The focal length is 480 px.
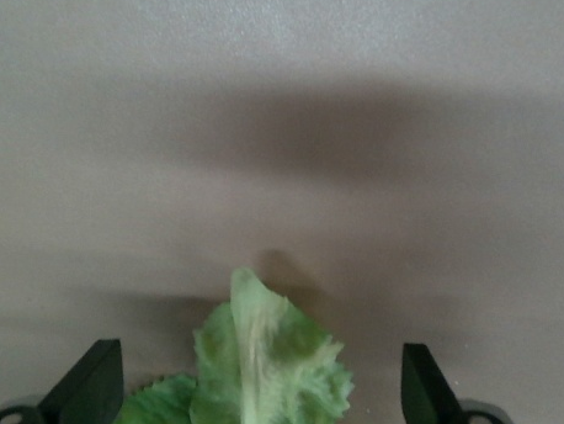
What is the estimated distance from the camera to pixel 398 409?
7.72 inches

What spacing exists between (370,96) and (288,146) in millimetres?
33

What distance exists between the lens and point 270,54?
158 millimetres

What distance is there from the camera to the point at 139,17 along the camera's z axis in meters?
0.158

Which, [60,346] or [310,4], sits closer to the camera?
[310,4]

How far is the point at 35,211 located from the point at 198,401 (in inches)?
3.85

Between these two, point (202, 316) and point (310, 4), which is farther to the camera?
point (202, 316)

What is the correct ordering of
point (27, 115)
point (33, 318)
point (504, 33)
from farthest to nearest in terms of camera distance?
point (33, 318), point (27, 115), point (504, 33)

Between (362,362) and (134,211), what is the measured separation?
0.347ft

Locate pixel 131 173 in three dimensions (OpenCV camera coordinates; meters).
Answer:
(-0.055, -0.014, 0.175)

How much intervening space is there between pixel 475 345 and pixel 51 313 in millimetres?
168

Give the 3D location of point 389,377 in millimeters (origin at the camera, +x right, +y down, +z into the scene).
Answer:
(43, 66, 192)

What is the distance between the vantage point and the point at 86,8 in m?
0.158

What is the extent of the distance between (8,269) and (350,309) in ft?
0.443

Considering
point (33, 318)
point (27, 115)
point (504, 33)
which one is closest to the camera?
point (504, 33)

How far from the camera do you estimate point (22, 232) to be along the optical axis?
7.33 inches

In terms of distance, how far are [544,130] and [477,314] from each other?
0.237 feet

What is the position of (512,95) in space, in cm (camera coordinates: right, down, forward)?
(7.7, -3.9, 15.4)

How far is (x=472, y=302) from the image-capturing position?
0.178m

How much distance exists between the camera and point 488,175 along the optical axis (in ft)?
0.536

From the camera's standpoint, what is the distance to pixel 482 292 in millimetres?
177

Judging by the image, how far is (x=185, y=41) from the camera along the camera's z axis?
15.9cm

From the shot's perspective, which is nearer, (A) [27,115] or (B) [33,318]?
(A) [27,115]
